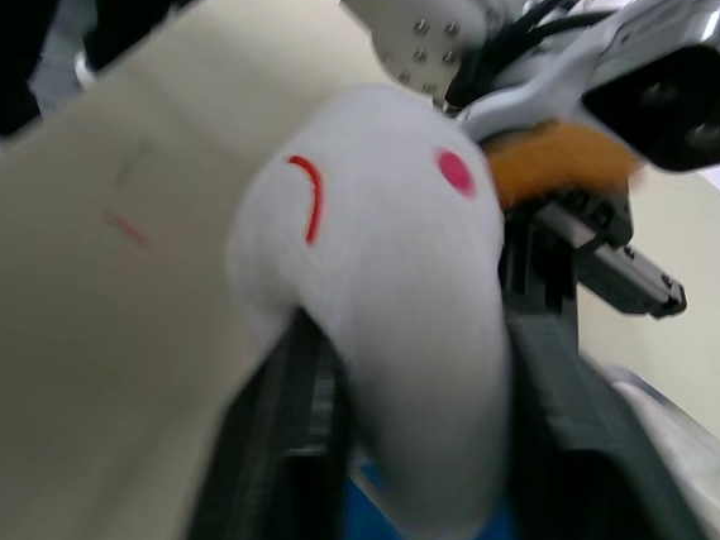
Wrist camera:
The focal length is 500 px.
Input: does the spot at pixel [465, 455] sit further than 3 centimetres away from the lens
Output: yes
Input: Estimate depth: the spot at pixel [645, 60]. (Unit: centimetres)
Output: 12.3 centimetres
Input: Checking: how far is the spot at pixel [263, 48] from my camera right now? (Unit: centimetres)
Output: 28.9 centimetres
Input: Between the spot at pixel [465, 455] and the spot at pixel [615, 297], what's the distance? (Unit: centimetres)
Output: 15.4 centimetres
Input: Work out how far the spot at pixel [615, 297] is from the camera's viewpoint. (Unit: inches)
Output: 7.6 inches
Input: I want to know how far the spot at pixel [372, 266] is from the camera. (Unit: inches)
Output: 2.6 inches
